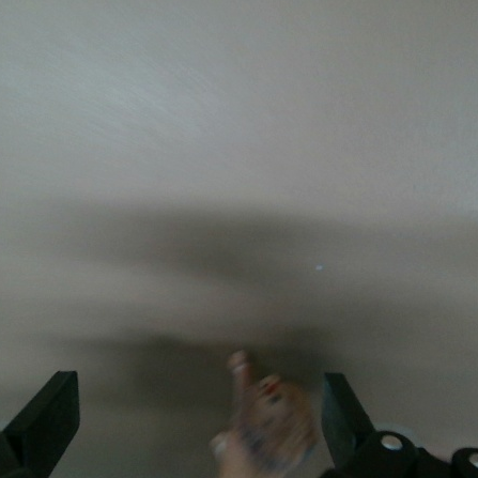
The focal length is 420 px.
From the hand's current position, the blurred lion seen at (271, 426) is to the right.
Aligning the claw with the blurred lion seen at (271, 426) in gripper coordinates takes 29 millimetres right and 26 millimetres down.
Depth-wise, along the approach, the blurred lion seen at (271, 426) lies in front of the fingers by 12 millimetres.
